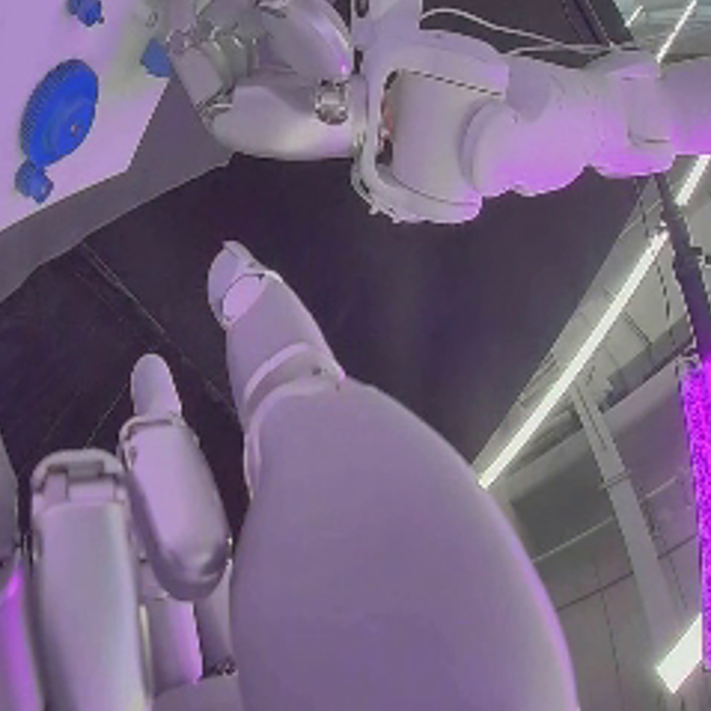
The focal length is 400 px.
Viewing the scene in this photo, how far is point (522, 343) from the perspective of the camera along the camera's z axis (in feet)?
4.438

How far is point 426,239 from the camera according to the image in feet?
3.789

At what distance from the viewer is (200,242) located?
0.915 meters

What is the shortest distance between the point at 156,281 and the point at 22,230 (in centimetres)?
69.0

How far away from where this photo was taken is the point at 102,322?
79.6cm

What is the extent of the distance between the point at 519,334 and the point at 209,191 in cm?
102.8

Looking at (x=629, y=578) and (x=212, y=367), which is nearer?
(x=212, y=367)

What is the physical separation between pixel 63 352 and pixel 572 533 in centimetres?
296.4

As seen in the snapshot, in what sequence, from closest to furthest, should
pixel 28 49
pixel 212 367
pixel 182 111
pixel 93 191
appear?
pixel 28 49 < pixel 93 191 < pixel 182 111 < pixel 212 367

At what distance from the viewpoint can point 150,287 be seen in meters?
0.892

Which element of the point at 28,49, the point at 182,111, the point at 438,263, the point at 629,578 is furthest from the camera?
the point at 629,578

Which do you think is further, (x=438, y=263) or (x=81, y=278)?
(x=438, y=263)

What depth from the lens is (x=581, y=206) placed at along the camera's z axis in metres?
1.299

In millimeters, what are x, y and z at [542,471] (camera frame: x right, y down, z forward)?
(1480, 668, 2951)

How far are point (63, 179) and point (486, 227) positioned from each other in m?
1.147

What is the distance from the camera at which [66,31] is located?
166 mm

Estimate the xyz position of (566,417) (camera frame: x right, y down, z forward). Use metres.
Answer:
(1.681, 0.340, 2.996)

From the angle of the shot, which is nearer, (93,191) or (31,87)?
(31,87)

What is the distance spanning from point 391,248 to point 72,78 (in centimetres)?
98.9

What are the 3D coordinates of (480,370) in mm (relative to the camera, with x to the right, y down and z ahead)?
(418, 32, 1332)

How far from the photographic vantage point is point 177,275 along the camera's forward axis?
91.6 cm

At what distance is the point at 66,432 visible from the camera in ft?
2.308

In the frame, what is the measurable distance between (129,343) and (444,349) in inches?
35.93
